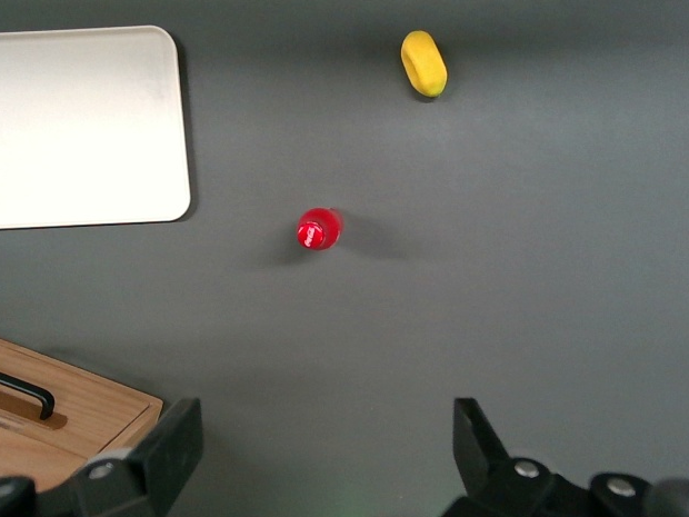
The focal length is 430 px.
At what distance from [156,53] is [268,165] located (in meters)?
0.218

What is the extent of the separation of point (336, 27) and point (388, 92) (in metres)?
0.113

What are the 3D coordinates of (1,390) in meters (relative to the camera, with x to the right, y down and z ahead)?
(-0.446, 0.172, 0.557)

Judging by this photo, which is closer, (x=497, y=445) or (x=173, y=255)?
(x=497, y=445)

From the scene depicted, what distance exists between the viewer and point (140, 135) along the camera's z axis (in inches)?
24.09

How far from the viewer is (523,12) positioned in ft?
1.866

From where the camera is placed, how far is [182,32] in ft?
1.935

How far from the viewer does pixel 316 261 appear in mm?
630

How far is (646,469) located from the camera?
671 millimetres

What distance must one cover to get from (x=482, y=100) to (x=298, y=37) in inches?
10.58

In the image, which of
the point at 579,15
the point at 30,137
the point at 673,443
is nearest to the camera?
the point at 579,15

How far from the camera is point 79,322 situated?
65.7 centimetres

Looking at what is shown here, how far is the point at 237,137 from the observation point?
1.989 feet

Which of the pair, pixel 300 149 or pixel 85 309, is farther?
pixel 85 309

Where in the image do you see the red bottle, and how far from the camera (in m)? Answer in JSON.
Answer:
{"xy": [319, 229], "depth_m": 0.513}

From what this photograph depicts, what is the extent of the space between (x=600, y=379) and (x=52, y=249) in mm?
852

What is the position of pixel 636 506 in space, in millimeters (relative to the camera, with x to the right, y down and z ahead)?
(57, 49, 83)

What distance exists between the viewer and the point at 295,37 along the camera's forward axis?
58.6 cm
